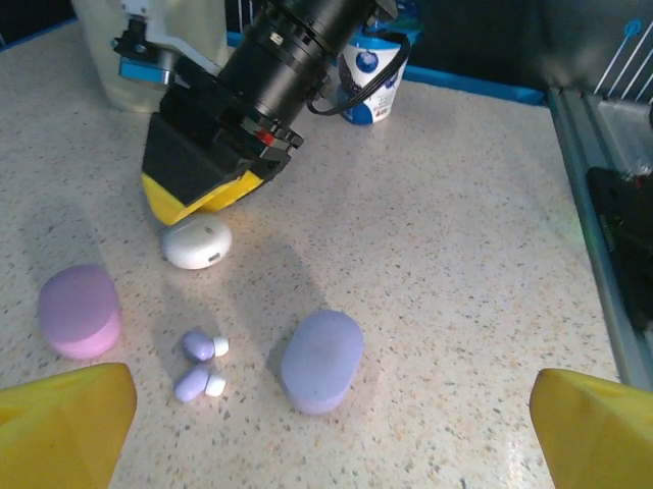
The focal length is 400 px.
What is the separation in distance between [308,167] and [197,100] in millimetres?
166

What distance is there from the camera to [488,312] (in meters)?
0.28

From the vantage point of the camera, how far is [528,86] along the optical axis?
568 mm

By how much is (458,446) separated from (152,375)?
178 mm

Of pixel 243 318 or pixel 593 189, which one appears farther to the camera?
pixel 593 189

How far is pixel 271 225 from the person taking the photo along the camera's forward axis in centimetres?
32.5

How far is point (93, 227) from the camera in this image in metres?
0.31

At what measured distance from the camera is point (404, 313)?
0.27 meters

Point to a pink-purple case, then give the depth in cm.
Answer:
(80, 311), 22.8 cm

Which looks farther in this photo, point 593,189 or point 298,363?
point 593,189

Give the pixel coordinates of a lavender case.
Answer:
(322, 359)

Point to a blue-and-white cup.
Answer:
[372, 71]

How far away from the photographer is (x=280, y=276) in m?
0.29

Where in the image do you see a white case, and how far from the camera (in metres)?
[196,242], 0.279 metres

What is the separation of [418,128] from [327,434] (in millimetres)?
347

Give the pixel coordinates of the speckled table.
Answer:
(460, 255)

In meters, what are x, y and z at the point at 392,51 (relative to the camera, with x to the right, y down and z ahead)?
(0.064, -0.186, 0.381)

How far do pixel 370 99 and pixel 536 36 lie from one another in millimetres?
284

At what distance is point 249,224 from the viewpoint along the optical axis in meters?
0.32

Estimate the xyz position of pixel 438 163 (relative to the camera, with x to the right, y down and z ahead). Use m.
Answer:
(0.114, -0.082, 0.404)

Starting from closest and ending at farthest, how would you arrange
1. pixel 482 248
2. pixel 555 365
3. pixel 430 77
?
pixel 555 365 < pixel 482 248 < pixel 430 77

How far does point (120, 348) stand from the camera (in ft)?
0.79
